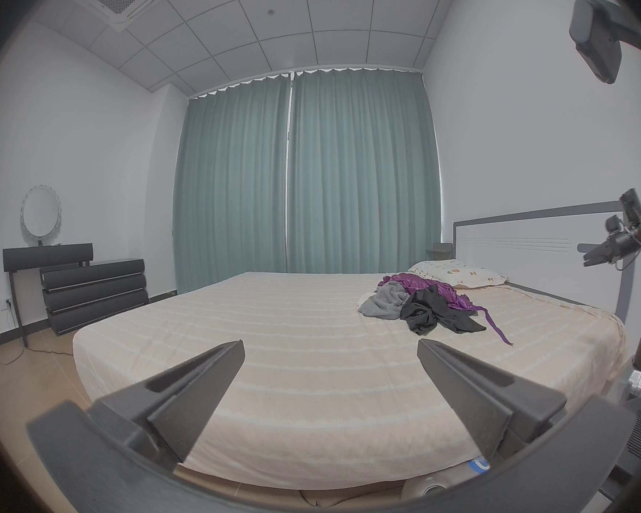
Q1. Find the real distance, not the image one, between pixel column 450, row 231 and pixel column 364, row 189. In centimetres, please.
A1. Somewhere around 98 centimeters.

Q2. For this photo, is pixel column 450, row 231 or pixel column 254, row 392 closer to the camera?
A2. pixel column 254, row 392

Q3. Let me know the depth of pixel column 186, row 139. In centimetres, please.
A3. It's roughly 207 centimeters from the lens.

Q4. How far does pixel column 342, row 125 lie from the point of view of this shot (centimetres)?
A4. The depth is 184 centimeters.

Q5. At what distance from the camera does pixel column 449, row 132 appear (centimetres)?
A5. It's 141 centimeters away.

